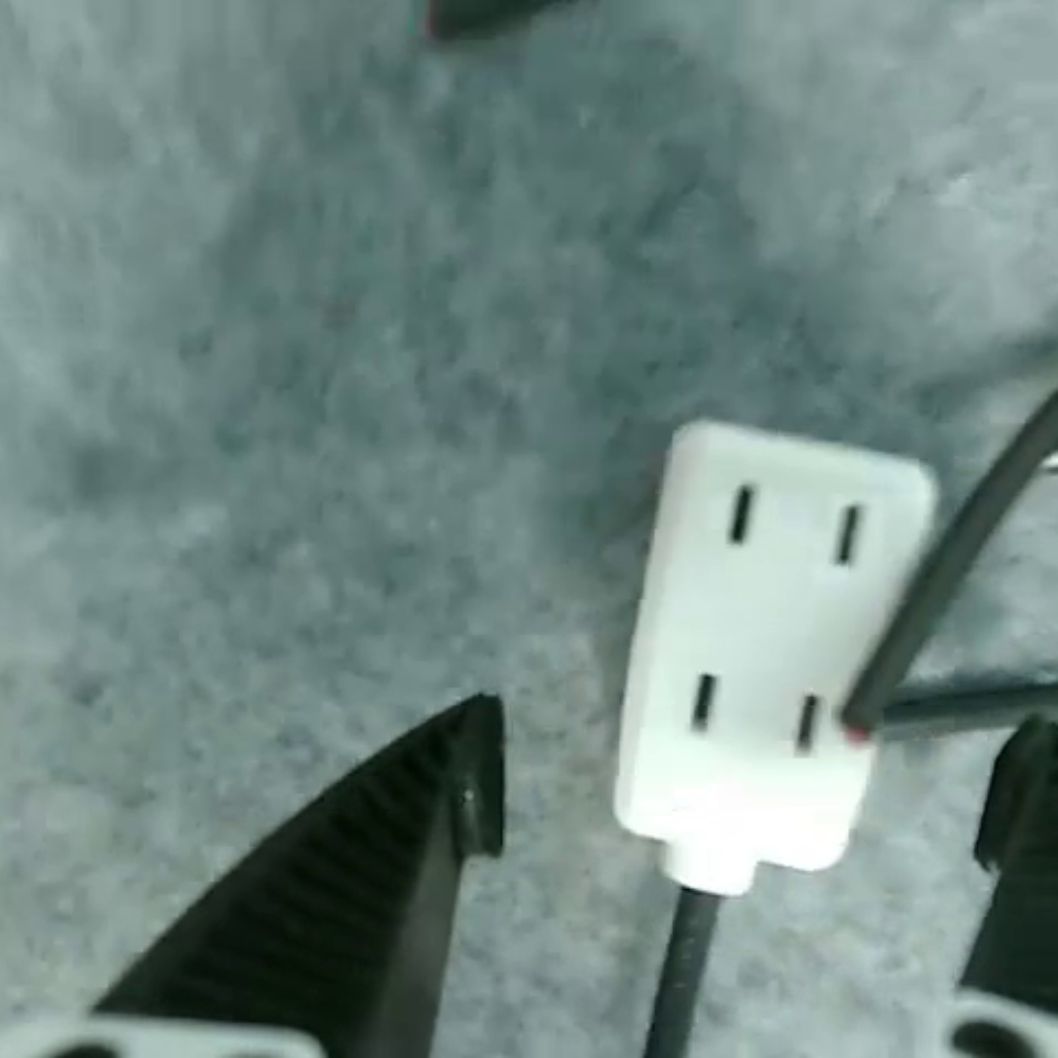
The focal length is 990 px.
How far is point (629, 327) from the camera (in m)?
0.126
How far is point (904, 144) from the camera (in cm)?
12.4
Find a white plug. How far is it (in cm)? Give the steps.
Pixel: (790, 538)
Opposite edges: (719, 894), (810, 442)
Apparent size = √((810 − 719)² + (894 − 442)²) = 461 px
Physical size ≈ 5.7 cm
Depth = focal length × physical size / apparent size = 990 × 5.7 / 461 = 12.2 cm
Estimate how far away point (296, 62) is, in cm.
12.1
